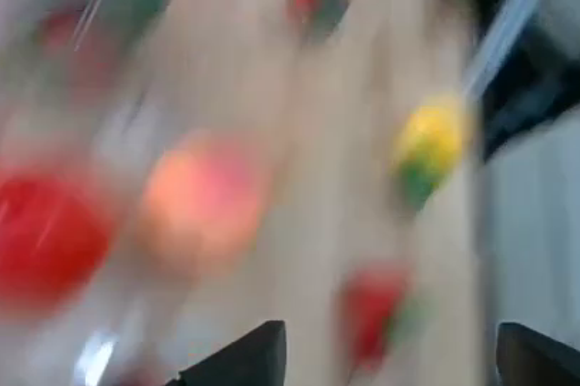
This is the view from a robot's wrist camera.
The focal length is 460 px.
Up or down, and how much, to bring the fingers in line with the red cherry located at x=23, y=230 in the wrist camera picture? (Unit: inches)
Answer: up 0.6 inches
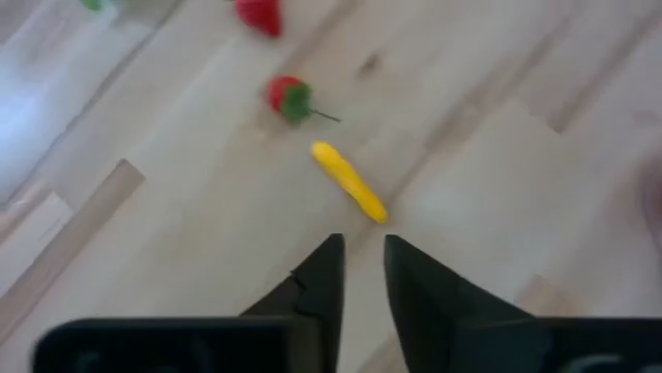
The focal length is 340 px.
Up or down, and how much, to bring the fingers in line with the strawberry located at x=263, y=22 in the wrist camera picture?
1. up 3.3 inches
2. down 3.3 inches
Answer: 1. up 3.3 inches
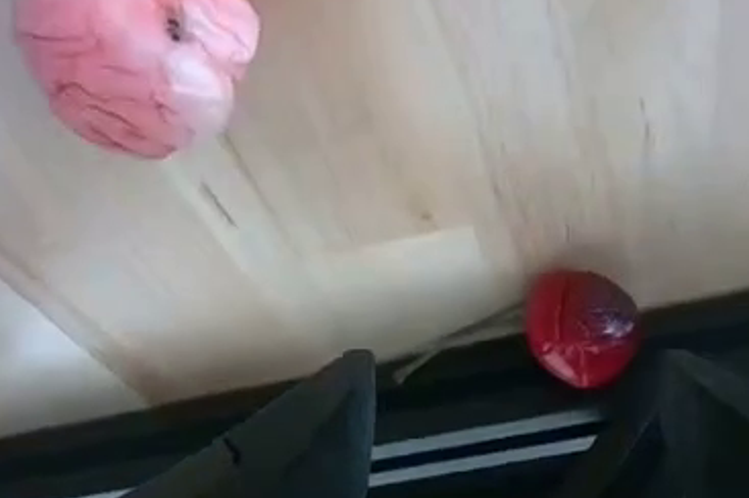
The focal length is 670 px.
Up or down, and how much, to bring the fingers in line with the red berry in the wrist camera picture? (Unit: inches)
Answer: up 0.1 inches
